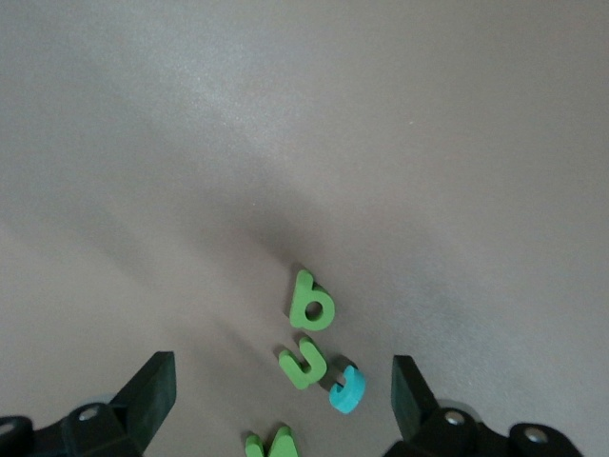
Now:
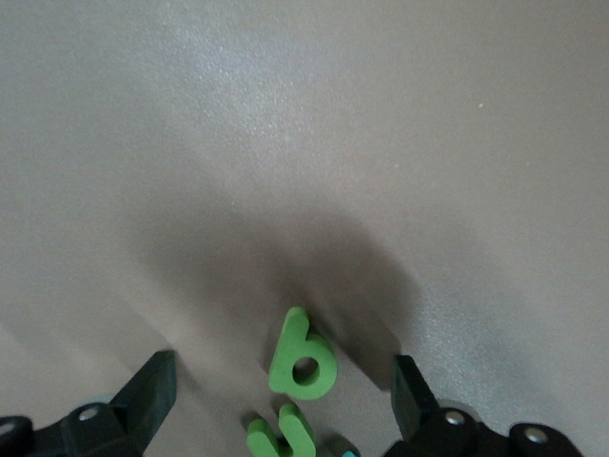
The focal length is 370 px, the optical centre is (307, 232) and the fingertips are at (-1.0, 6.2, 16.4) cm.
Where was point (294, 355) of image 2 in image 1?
[305, 301]
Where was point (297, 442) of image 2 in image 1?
[313, 360]
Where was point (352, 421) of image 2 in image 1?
[349, 344]
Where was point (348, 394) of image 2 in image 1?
[344, 326]
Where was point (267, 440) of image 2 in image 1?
[293, 361]
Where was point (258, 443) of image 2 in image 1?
[287, 363]
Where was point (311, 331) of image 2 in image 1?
[315, 283]
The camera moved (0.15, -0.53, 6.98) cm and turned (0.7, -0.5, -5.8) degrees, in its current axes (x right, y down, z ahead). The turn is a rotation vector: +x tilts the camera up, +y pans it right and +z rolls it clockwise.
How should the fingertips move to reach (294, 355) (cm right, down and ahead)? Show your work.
In image 1: (305, 301)
Lens distortion: small
With the camera's turn undone = (305, 301) rotated by (-0.7, 0.5, 5.8) degrees = (301, 305)
Parallax in y = 305 - 355 = -50 px
Pixels from centre = 305 - 232 = 73 px
Depth = (focal length * move down - pixels from centre * move ahead) / parallax = (370 * (-0.53) - 73 * 6.98) / (-50) = (-196.1 - 509.54) / (-50) = -705.64 / (-50) = 14.1 cm
Right of the camera = (x - centre x) * depth / focal length = (294 - 307) * 14.1 / 370 = -0.5 cm
Down from the camera = (y - centre y) * depth / focal length = (355 - 232) * 14.1 / 370 = 4.7 cm
From the fingertips = (right, down, depth) - fingertips = (-0.5, 4.7, 14.1) - (-1.0, 6.2, 16.4) = (0.5, -1.5, -2.3) cm
Between the fingers? maybe
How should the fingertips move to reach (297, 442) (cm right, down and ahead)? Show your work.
In image 1: (313, 360)
Lens distortion: small
With the camera's turn undone = (313, 360) rotated by (-0.7, 0.5, 5.8) degrees = (303, 365)
Parallax in y = 365 - 442 = -77 px
Pixels from centre = 365 - 232 = 133 px
Depth = (focal length * move down - pixels from centre * move ahead) / parallax = (370 * (-0.53) - 133 * 6.98) / (-77) = (-196.1 - 928.34) / (-77) = -1124.44 / (-77) = 14.6 cm
Right of the camera = (x - centre x) * depth / focal length = (297 - 307) * 14.6 / 370 = -0.4 cm
Down from the camera = (y - centre y) * depth / focal length = (442 - 232) * 14.6 / 370 = 8.3 cm
From the fingertips = (right, down, depth) - fingertips = (-0.4, 8.3, 14.6) - (-1.0, 6.2, 16.4) = (0.6, 2.1, -1.8) cm
Between the fingers? no
